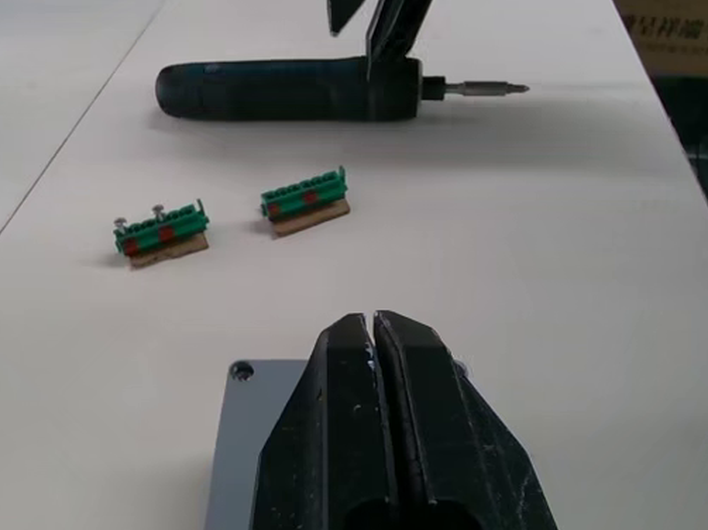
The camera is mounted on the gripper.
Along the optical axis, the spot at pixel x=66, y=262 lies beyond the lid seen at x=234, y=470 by 13cm.
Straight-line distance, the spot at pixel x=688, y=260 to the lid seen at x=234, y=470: 25cm.
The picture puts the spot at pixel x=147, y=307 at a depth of 27cm.
